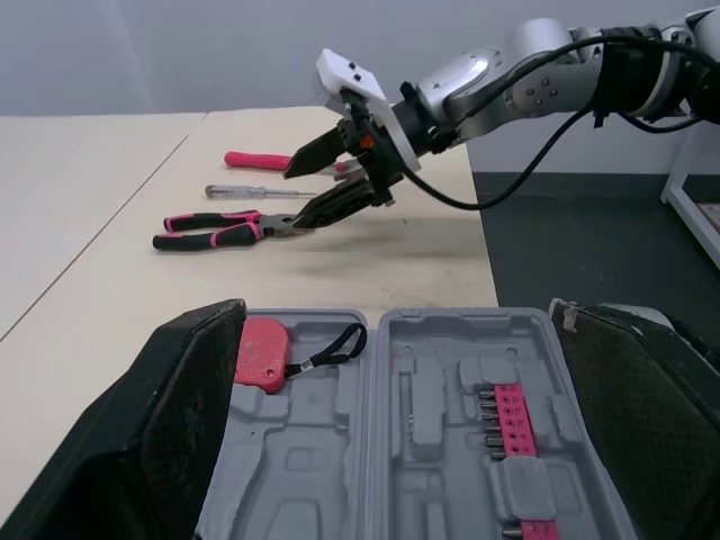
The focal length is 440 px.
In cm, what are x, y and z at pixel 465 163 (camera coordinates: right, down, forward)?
(12.1, -12.2, 50.7)

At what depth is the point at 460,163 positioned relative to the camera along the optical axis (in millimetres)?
508

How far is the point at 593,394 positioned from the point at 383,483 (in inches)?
6.79

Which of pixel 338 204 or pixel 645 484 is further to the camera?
pixel 338 204

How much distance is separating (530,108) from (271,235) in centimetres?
25.3

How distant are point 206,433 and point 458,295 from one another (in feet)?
0.973

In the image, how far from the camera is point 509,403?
258 millimetres

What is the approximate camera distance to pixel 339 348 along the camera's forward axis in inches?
11.77

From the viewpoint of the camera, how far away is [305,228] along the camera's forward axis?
40.0cm

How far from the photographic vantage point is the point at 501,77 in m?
0.303

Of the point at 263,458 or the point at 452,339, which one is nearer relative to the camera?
the point at 263,458

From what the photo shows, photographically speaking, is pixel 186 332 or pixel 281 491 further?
pixel 281 491

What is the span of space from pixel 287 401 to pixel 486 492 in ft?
0.413

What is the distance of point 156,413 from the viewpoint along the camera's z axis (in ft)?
0.195

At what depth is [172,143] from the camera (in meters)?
0.634

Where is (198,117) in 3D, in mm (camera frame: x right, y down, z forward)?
(-258, -243, 704)

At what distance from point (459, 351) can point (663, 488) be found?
23.8 centimetres

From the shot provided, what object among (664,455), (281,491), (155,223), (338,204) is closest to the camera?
(664,455)

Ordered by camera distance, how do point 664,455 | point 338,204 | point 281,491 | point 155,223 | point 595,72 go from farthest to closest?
point 155,223 → point 338,204 → point 595,72 → point 281,491 → point 664,455

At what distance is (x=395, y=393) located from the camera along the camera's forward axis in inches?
10.61

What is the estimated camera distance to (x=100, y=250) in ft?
1.448

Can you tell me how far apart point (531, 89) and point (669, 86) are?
3.63 inches

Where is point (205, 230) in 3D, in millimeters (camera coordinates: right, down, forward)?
(-159, -41, 454)
